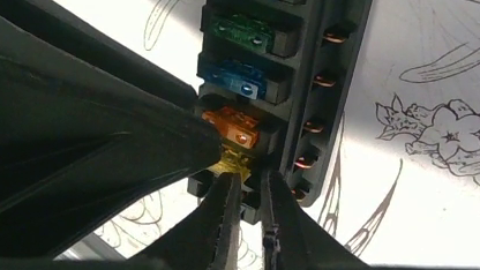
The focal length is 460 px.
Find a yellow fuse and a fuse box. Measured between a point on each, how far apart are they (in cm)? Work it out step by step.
Yellow fuse: pixel (234, 162), depth: about 15.2 cm
Fuse box: pixel (289, 2), depth: about 12.1 cm
Difference in the image plane: about 4.7 cm
Depth difference = 15.2 - 12.1 = 3.1 cm
Distance = sqrt(difference in the image plane^2 + depth difference^2) = sqrt(4.7^2 + 3.1^2) = 5.6 cm
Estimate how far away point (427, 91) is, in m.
0.14
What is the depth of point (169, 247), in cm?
8.3
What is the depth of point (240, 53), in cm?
13.7
